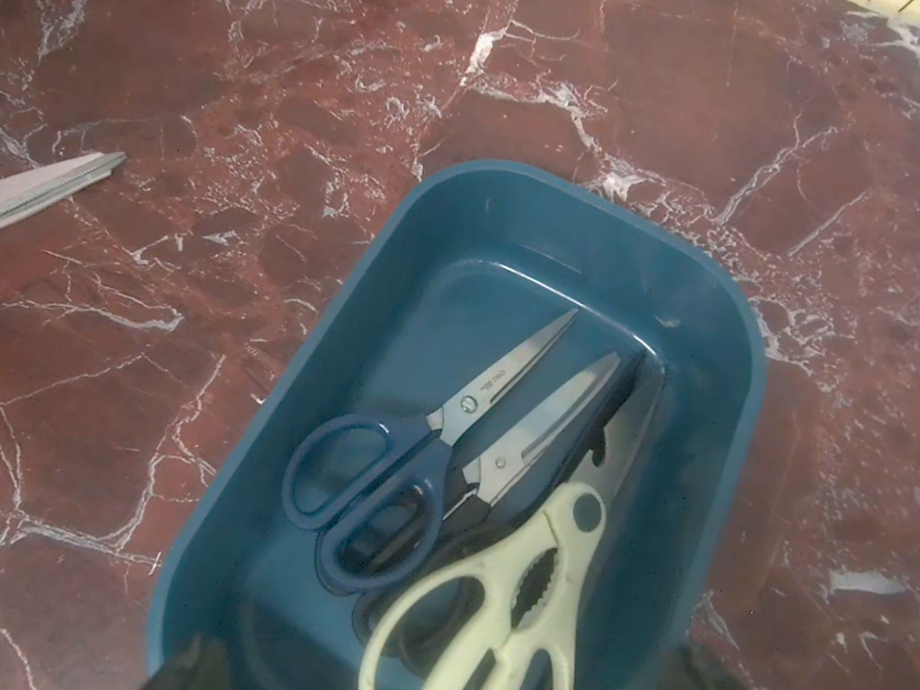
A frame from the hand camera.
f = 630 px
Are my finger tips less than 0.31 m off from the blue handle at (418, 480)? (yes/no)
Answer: Yes.
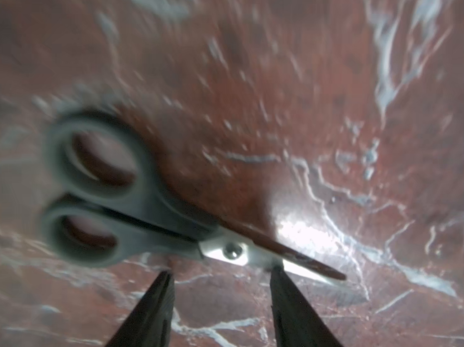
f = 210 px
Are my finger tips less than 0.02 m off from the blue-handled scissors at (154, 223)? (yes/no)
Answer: No.
